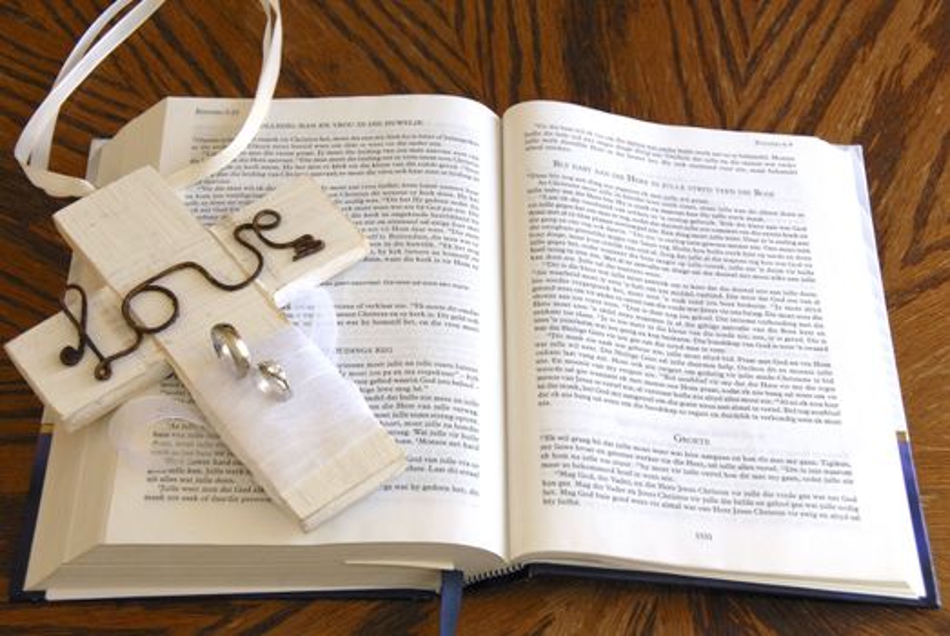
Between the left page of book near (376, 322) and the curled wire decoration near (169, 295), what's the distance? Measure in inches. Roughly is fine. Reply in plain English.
The 3D distance between the left page of book near (376, 322) and the curled wire decoration near (169, 295) comes to 3 inches.
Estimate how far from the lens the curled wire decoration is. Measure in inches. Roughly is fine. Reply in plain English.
The depth of the curled wire decoration is 21 inches.
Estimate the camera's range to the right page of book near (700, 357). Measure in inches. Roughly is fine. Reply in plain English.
The range from the camera to the right page of book near (700, 357) is 22 inches.
